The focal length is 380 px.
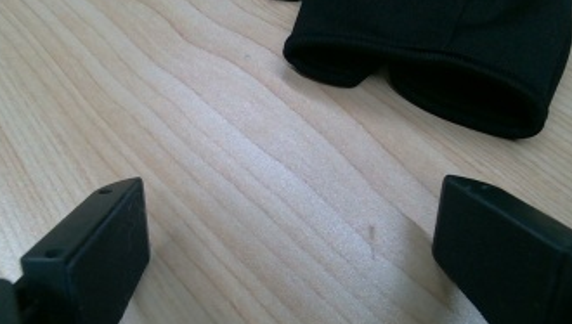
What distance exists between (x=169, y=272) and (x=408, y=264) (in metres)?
0.064

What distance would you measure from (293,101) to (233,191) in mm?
39

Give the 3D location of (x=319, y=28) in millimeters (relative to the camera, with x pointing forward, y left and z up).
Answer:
(127, -11, 44)

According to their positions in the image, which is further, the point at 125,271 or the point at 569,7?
the point at 569,7

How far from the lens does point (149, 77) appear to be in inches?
5.17

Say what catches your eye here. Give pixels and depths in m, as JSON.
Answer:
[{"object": "black glove", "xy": [448, 42], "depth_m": 0.120}]

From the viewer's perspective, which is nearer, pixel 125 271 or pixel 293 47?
pixel 125 271

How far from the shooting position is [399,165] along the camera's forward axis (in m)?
0.120

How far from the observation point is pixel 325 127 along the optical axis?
0.125m

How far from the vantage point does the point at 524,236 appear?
66mm

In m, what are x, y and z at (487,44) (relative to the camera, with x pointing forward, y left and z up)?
(0.120, -0.061, 0.036)

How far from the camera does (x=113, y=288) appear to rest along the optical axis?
0.068m

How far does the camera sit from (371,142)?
0.123 meters

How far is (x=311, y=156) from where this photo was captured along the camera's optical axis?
119 mm

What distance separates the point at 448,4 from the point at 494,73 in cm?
3.9

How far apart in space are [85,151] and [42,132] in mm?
17

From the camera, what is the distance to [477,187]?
0.271 ft

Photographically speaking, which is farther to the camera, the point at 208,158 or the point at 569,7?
the point at 569,7
